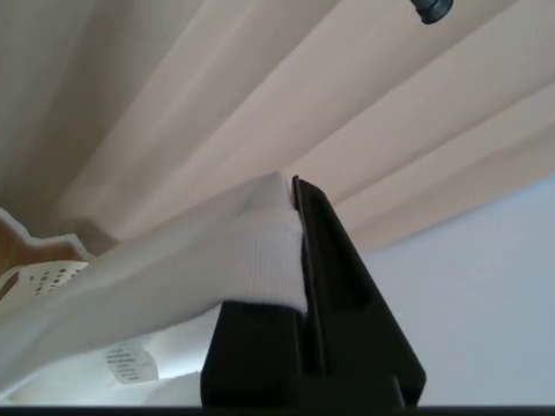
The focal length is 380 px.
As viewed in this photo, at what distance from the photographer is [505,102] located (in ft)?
2.18

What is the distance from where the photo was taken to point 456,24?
541mm

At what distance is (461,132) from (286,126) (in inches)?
13.09

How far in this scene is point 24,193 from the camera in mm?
1002

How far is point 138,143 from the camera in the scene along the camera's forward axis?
0.81 m

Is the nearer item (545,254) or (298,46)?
(298,46)

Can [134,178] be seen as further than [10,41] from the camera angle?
Yes

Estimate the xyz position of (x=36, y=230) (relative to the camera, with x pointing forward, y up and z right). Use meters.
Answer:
(1.132, -0.070, -0.747)

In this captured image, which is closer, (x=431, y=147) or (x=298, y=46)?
(x=298, y=46)

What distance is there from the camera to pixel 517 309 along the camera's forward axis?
80.9cm

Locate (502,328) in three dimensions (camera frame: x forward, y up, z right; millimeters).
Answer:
(818, -256, 476)

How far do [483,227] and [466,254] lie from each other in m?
0.08

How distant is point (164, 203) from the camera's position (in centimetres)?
100.7

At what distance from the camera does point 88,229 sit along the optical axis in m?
1.15

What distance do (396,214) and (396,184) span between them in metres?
0.13

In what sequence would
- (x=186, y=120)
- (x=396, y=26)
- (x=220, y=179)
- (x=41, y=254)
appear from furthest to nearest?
1. (x=41, y=254)
2. (x=220, y=179)
3. (x=186, y=120)
4. (x=396, y=26)

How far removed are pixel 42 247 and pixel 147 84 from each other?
2.576 ft

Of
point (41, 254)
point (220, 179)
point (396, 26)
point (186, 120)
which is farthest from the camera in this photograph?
point (41, 254)

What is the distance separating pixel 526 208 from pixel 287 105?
59.1 centimetres

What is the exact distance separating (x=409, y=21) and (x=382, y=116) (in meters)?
0.19

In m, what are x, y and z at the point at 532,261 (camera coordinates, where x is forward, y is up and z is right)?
(0.818, -0.114, 0.537)

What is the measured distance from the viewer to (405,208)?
3.160ft

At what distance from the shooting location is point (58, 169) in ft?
2.95
